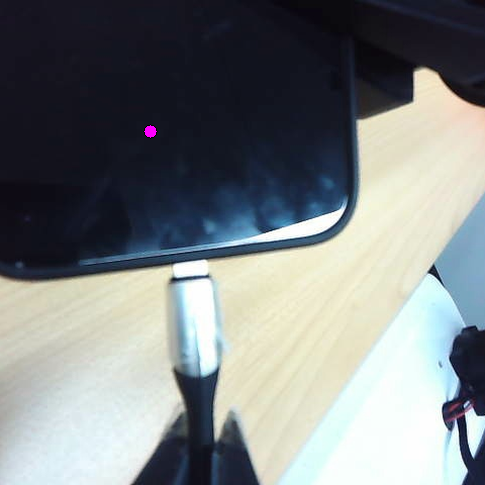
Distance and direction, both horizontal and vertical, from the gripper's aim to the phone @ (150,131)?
8 millimeters left, 58 millimeters up
